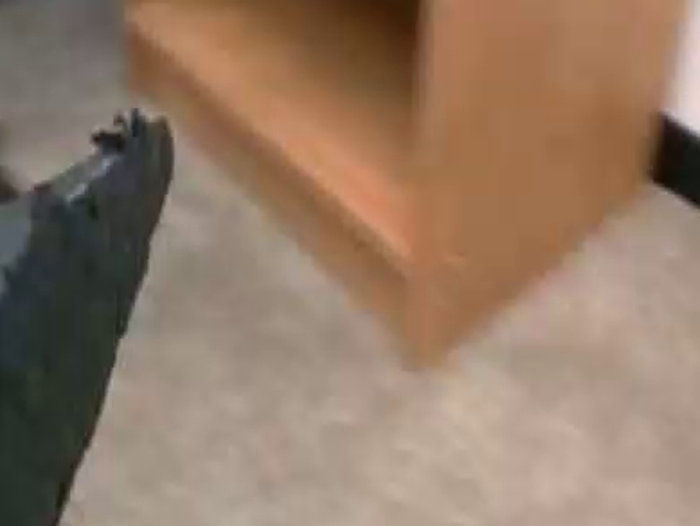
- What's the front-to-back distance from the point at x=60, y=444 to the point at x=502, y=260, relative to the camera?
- 21.6 inches
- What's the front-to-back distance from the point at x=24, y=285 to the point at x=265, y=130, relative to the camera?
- 23.5 inches
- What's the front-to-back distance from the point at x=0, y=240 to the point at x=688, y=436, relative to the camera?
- 19.4 inches
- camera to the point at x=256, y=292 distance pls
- 26.4 inches
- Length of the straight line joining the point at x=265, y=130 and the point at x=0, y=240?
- 23.6 inches
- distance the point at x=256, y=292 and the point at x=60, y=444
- 22.6 inches
